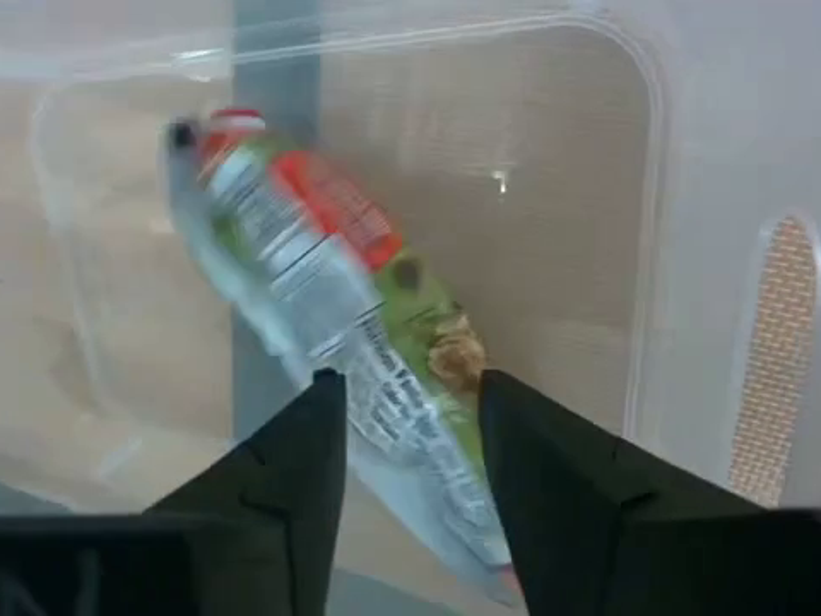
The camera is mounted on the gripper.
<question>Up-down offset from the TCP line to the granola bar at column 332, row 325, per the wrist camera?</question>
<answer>Up by 0.7 cm.</answer>
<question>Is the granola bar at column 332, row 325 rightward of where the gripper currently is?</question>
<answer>No.</answer>
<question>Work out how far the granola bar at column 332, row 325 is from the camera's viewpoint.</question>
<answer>About 12.7 cm.</answer>
